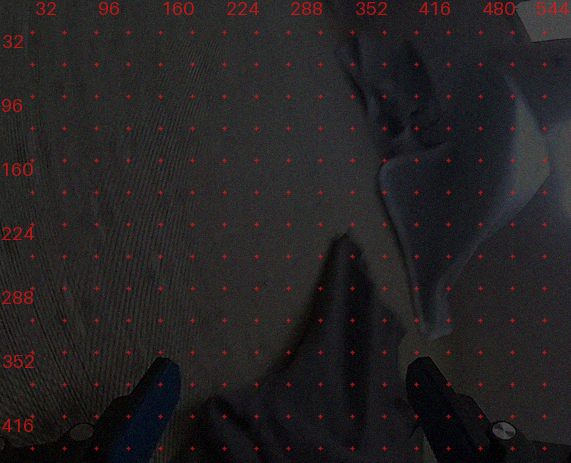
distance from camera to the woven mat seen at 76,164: 3.8 in
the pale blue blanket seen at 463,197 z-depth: 22.4 in
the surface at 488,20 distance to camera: 31.2 in
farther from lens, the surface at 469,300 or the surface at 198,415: The surface at 469,300
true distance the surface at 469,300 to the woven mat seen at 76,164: 43.9 in
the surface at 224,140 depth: 6.9 in
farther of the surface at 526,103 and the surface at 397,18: The surface at 397,18
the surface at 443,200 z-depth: 23.1 in
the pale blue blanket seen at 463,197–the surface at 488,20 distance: 29.1 in
